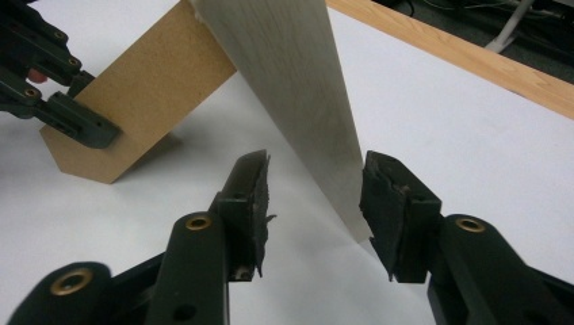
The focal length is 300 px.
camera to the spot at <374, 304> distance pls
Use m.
The spot at <374, 304> sits about 0.187 metres away.
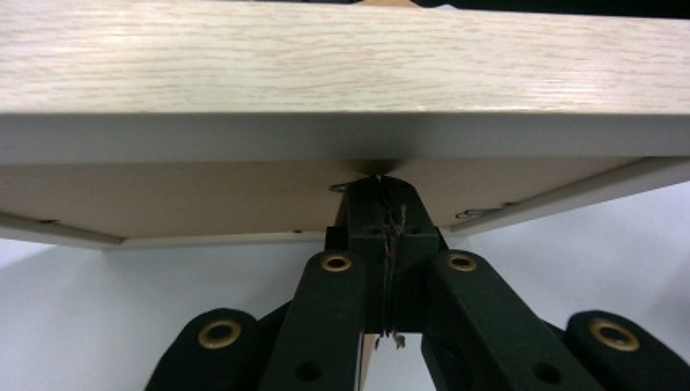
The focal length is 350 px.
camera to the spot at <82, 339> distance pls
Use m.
The spot at <82, 339> sits about 0.196 metres away.
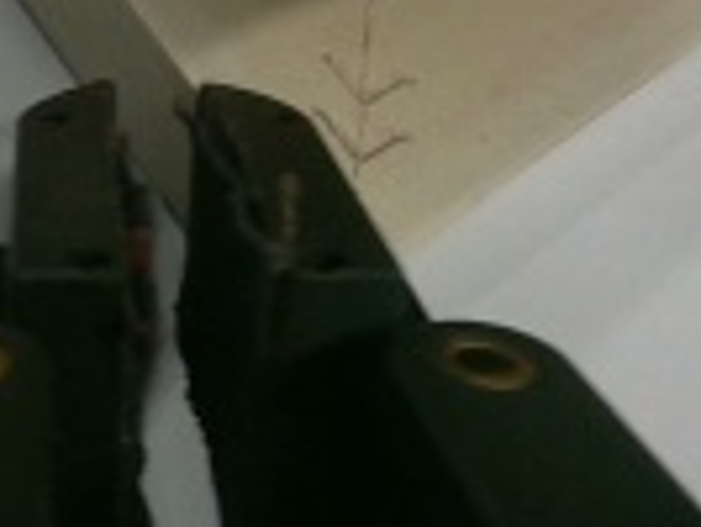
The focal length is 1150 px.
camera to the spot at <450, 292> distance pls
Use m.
The spot at <450, 292> sits about 0.117 metres away.
